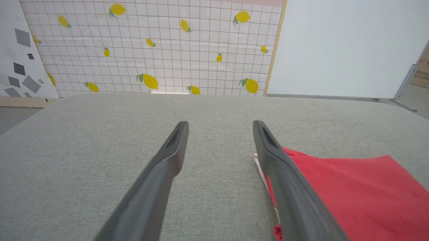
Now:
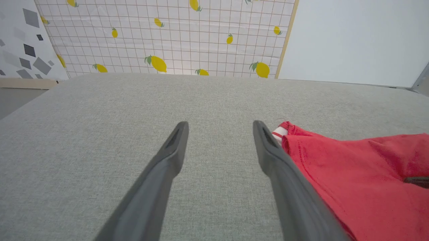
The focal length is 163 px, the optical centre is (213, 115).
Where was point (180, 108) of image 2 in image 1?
[170, 129]
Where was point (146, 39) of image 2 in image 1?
[138, 58]
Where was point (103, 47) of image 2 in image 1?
[95, 66]
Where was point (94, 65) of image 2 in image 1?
[85, 83]
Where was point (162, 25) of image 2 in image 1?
[154, 45]
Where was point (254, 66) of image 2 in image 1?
[244, 82]
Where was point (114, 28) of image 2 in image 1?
[106, 47]
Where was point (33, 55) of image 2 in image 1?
[23, 73]
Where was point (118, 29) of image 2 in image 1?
[110, 49]
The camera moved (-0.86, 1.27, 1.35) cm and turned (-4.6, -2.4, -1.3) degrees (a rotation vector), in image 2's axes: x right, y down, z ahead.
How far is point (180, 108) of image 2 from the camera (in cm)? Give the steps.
Match in image 1: (170, 129)
Lens distortion: small
With the camera's turn undone = (170, 129) rotated by (4.6, 2.4, 1.3) degrees = (177, 115)
Disparity in y = 115 - 108 = 7 px, too small to triangulate
Estimated depth ≈ 29.2 cm
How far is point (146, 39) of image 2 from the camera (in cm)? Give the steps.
Match in image 1: (138, 58)
Lens distortion: small
With the camera's turn undone = (138, 58) rotated by (4.6, 2.4, 1.3) degrees = (145, 42)
Disparity in y = 42 - 39 = 3 px, too small to triangulate
Estimated depth ≈ 84.8 cm
